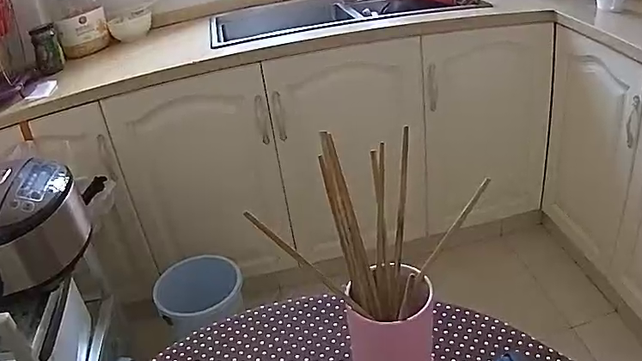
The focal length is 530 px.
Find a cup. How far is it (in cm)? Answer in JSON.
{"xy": [389, 333], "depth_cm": 44.8}
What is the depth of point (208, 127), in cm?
133.7
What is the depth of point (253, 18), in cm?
157.6
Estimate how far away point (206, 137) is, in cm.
134.8
